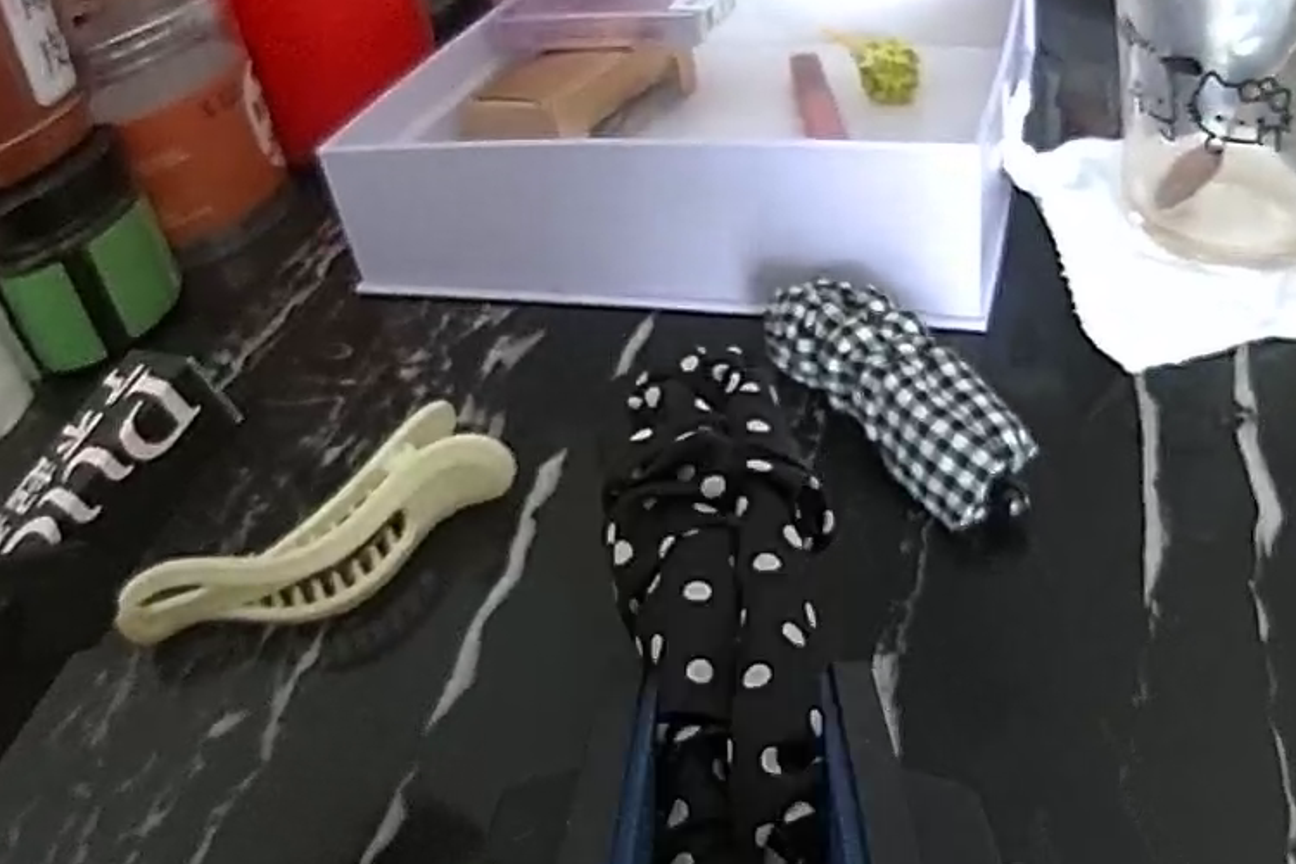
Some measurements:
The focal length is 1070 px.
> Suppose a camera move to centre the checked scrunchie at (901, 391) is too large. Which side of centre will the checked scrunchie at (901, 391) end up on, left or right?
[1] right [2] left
[2]
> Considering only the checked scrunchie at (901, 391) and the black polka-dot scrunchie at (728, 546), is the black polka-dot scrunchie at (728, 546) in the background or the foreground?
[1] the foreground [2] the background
[1]
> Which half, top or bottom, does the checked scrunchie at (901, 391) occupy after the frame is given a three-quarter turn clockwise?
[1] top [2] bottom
[1]
